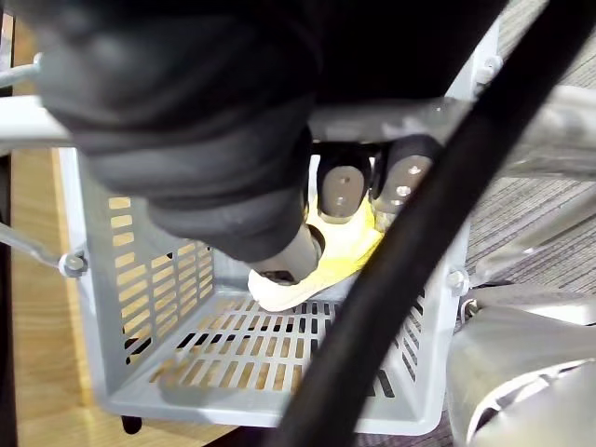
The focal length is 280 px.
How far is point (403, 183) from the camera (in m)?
0.090
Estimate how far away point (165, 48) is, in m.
0.042
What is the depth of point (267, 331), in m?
0.343
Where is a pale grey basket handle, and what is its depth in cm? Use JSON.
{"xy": [20, 118], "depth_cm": 8.7}
